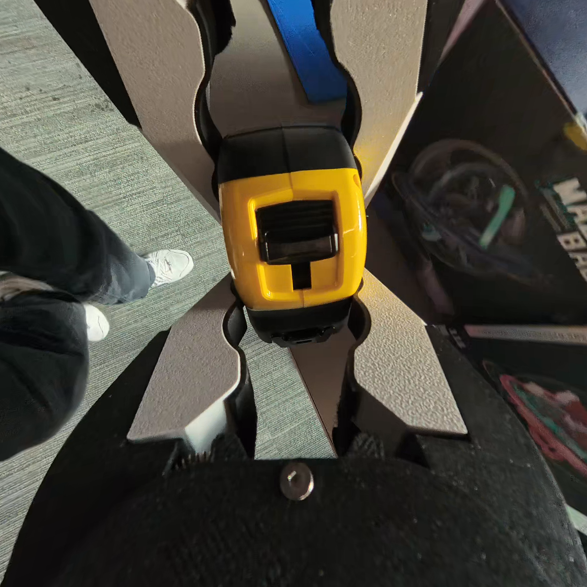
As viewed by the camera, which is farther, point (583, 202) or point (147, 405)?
point (583, 202)

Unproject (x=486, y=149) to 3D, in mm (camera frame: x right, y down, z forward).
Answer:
(105, -79, 147)

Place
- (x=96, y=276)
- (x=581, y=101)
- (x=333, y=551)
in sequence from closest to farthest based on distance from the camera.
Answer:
(x=333, y=551), (x=581, y=101), (x=96, y=276)

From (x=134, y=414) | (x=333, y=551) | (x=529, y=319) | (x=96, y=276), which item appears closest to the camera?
(x=333, y=551)

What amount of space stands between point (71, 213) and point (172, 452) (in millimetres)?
541

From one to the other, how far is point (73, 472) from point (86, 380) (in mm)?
583

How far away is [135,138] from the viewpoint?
0.99m

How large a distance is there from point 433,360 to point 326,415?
0.19 m

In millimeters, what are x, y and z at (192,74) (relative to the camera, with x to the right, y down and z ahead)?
(-29, -63, 79)

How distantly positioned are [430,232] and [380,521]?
0.705 feet

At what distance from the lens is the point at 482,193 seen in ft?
0.53

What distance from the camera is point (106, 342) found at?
91.2cm

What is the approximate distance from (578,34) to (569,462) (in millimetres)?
262

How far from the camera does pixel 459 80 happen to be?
0.14 m

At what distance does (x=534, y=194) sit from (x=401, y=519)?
16.4 centimetres

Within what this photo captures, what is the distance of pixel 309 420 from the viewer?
0.97m

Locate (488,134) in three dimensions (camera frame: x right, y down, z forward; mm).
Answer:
(103, -85, 142)

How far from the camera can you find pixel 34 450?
2.800 feet

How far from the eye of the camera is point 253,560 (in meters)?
0.04

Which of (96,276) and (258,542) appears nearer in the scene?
(258,542)

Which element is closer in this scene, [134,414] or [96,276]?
[134,414]

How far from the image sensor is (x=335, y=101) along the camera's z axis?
27.8 centimetres

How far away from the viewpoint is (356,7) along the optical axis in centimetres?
6.8
